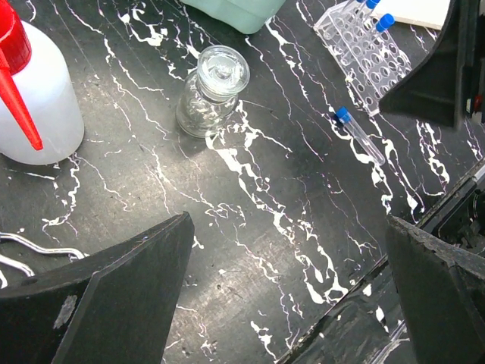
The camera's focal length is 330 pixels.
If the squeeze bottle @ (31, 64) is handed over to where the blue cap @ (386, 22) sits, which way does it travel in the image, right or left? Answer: right
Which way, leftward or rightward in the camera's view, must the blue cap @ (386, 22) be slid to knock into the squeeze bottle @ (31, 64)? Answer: leftward
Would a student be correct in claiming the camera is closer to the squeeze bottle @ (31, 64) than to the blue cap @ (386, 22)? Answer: yes
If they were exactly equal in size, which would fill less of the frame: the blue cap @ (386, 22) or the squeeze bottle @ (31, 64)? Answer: the blue cap
